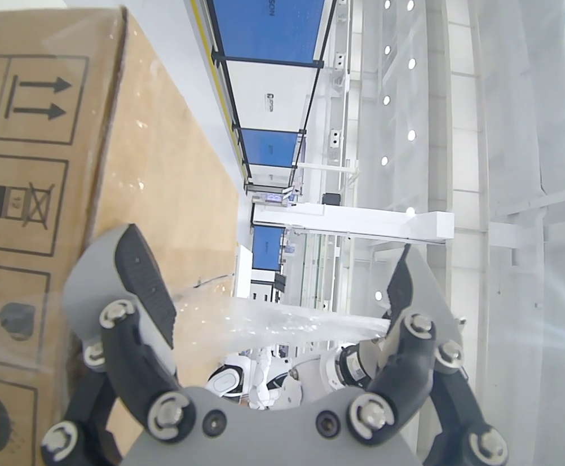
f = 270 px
pixel (266, 436) camera range	6 cm
larger camera distance pixel (0, 72) or pixel (532, 275)	Pixel (532, 275)
range to pixel (10, 323)	8 cm
pixel (532, 275)–pixel (10, 323) distance	515 cm
